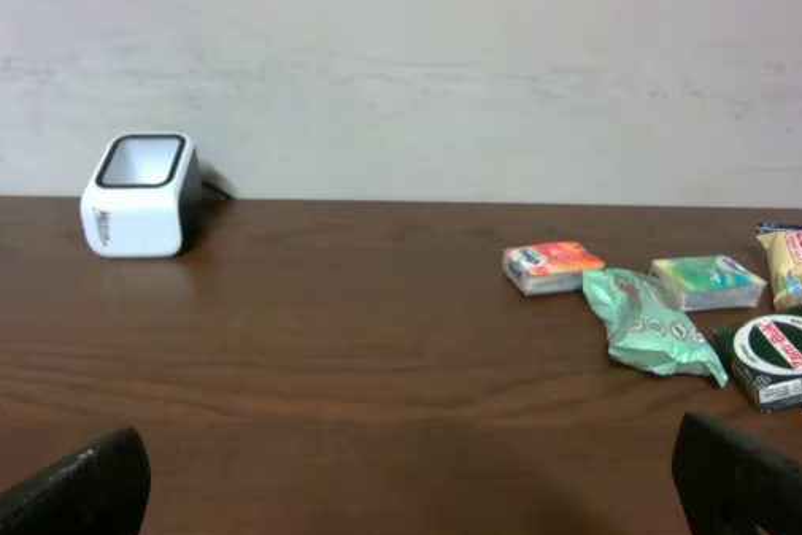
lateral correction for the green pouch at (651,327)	17 cm right.
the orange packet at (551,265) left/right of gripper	Right.
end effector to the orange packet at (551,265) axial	34 cm.
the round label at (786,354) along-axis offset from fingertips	22 cm.
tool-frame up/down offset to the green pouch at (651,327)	11 cm down.
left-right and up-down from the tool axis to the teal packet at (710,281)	25 cm right, 11 cm down.
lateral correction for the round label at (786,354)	Right.
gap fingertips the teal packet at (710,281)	42 cm.
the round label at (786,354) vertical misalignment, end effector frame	11 cm down.
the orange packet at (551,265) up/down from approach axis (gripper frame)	10 cm down.
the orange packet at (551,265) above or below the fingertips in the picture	Above.
